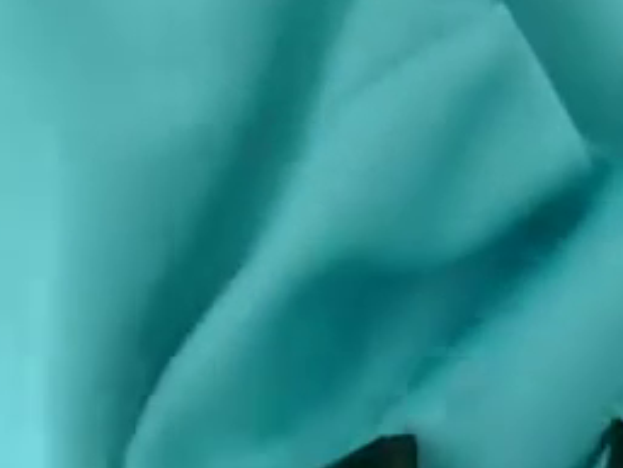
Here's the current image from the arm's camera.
Q1. Checking: how far is the spot at (x=93, y=195) from the spot at (x=553, y=8) (cm)?
A1. I get 5.5cm.

Q2. Report the point-to-point distance between the spot at (x=592, y=340) and the spot at (x=71, y=20). (in cm)
A2. They're about 6.6cm apart.

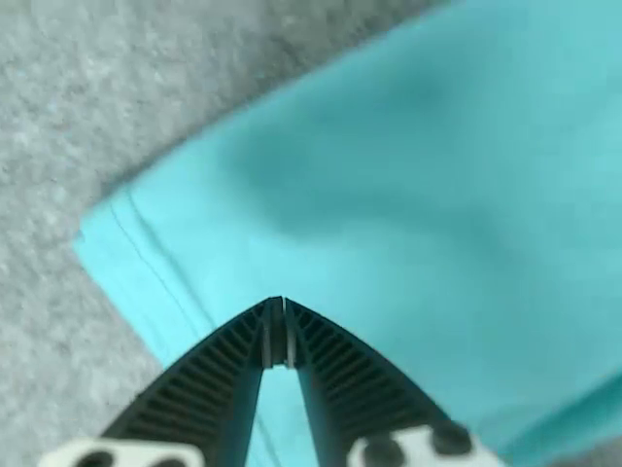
Q3. Checking: how far is the spot at (x=565, y=108) from the spot at (x=180, y=194) (cm)?
A3. I get 12.5cm.

Q4. Report the point-to-point distance between the spot at (x=542, y=26) and the spot at (x=440, y=284). (in cm)
A4. They're about 8.5cm apart.

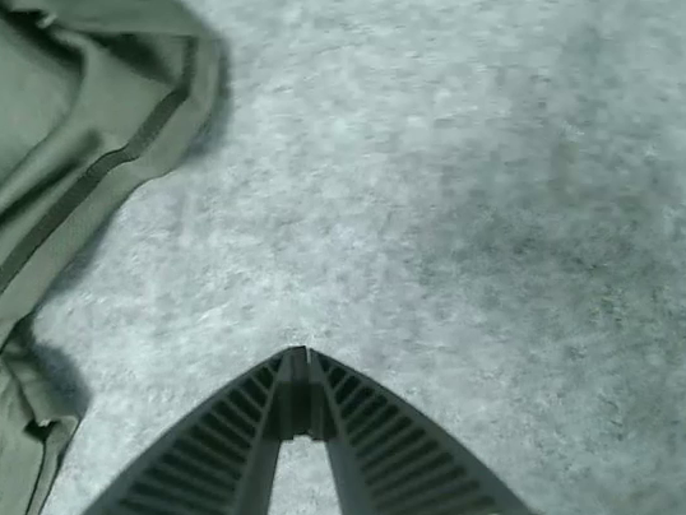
Q5. Checking: how far is the spot at (x=102, y=179) from the spot at (x=629, y=265) (cm)?
A5. I get 20.2cm.

Q6. Report the point-to-point distance between the spot at (x=579, y=444) and the spot at (x=139, y=296). (in cm)
A6. They're about 17.9cm apart.

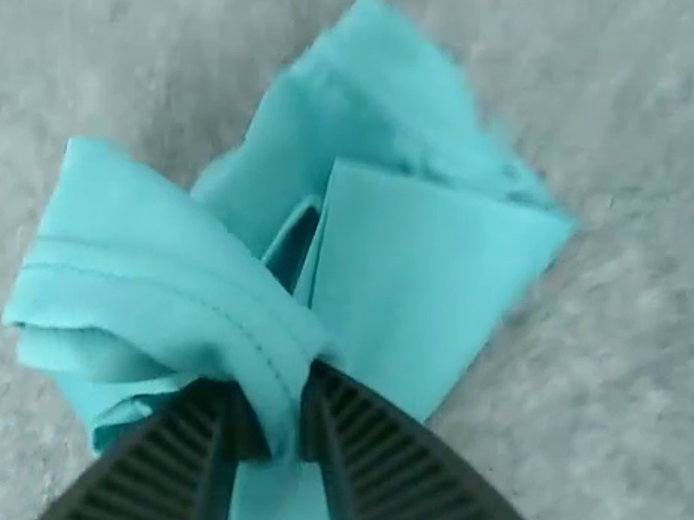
Q7. Checking: how far is the spot at (x=317, y=85) from the spot at (x=268, y=201) (cm)?
A7. I get 4.1cm.

Q8. Report the point-to-point distance between the spot at (x=479, y=162) and the spot at (x=610, y=161). (in cm)
A8. They're about 5.6cm apart.

